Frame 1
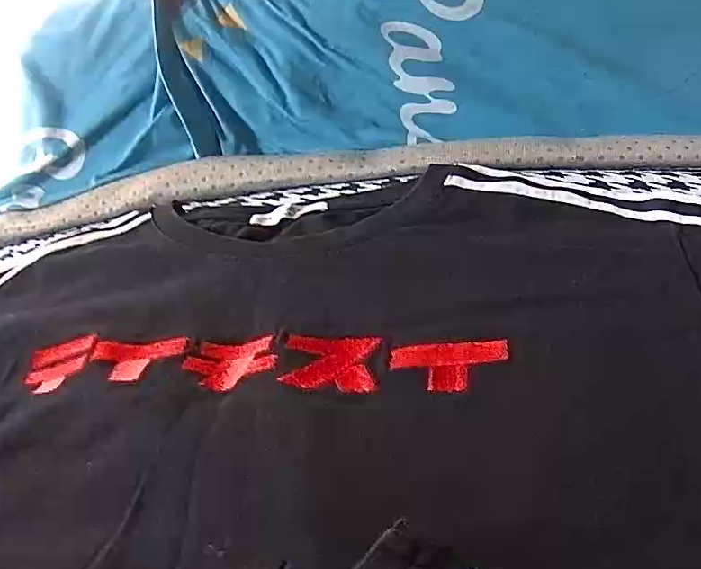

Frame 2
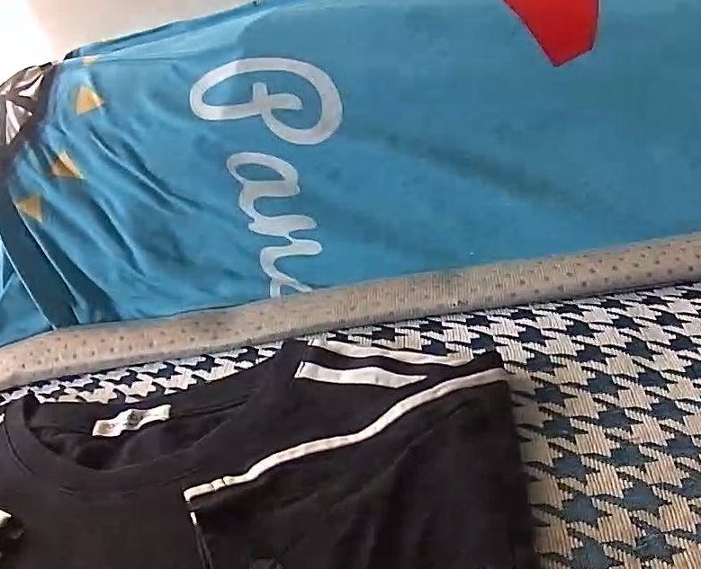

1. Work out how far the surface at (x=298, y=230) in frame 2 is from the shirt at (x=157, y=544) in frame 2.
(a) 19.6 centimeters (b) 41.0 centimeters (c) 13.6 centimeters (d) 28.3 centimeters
(a)
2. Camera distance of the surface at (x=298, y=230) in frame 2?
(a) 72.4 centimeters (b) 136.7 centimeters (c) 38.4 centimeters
(c)
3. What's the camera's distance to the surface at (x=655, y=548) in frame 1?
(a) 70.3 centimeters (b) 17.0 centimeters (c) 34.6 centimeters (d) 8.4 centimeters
(b)
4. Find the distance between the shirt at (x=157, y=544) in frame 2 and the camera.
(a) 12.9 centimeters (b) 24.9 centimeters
(b)
